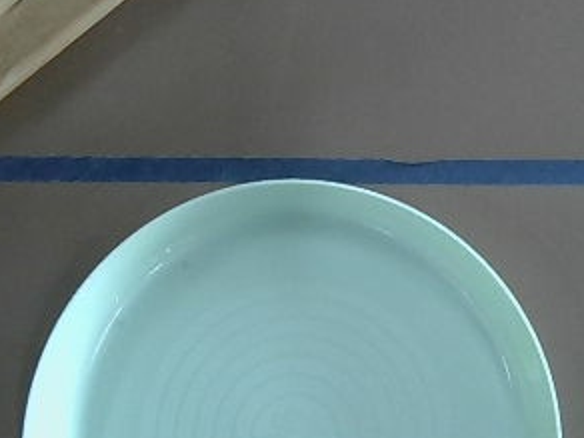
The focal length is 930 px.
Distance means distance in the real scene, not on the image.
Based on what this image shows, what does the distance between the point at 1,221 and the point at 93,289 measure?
0.053 metres

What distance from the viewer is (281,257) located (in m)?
0.348

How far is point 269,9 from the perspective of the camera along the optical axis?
0.366m

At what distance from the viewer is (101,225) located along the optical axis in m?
0.365

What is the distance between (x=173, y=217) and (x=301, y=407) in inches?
3.31

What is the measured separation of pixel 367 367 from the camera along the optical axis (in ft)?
1.122

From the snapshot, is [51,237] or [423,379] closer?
[423,379]

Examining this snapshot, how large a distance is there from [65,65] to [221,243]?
0.317 ft

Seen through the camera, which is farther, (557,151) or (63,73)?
(63,73)

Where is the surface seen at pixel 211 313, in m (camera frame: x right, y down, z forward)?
(-0.030, 0.035, 0.350)

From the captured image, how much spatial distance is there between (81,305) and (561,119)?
0.630 feet

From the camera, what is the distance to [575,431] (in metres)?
0.334

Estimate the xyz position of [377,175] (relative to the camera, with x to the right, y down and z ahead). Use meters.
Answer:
(0.033, -0.017, 0.353)

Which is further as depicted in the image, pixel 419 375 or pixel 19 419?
pixel 19 419

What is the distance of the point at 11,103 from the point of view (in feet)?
1.228

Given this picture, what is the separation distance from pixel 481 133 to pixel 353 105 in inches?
1.98

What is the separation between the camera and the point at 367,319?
0.343 metres

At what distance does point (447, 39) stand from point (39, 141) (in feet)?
0.539

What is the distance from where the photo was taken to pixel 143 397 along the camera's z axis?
13.80 inches

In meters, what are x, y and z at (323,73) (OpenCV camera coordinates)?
(0.012, -0.057, 0.360)

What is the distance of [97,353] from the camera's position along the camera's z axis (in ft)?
1.153
